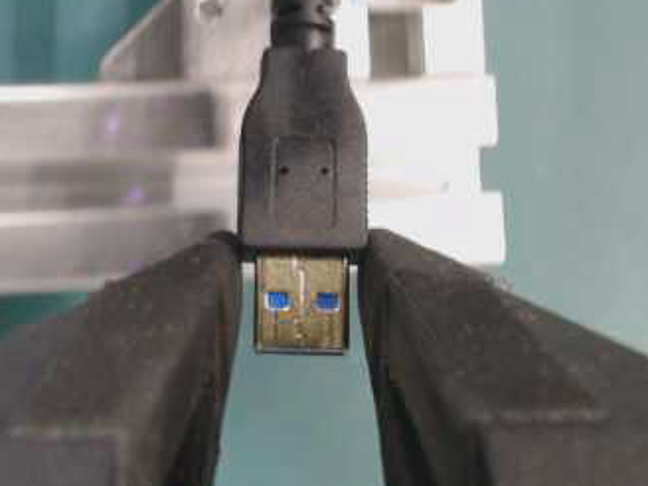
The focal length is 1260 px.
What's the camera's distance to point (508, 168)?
about 22.6 centimetres

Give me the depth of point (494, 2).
about 22.5 centimetres

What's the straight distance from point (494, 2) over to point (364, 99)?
about 4.8 centimetres

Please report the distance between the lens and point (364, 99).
about 19.0 centimetres

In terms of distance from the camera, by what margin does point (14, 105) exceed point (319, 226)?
about 3.9 centimetres

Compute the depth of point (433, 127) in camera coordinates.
about 19.3 centimetres

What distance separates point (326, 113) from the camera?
about 14.1 centimetres

